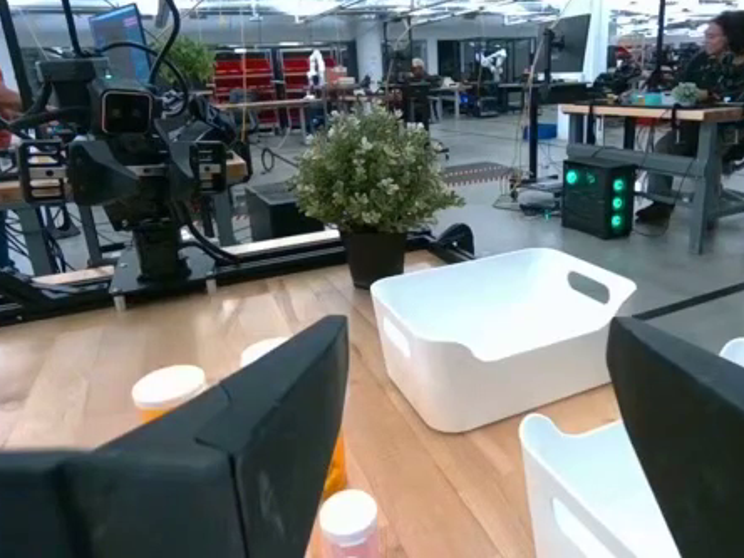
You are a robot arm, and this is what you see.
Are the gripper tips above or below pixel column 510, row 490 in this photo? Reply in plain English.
The gripper tips appear above pixel column 510, row 490 in the photo.

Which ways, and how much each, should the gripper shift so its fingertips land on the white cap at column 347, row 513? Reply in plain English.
To get to the white cap at column 347, row 513: 4.9 cm left, 13.9 cm down and 9.2 cm forward.

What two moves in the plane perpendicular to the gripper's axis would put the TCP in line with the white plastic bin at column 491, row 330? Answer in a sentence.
It's 4.6 cm right and 19.9 cm down in the gripper's frame.

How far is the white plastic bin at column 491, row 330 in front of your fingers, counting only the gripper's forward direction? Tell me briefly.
Looks like 37.6 cm.

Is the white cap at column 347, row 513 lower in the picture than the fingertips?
Yes.

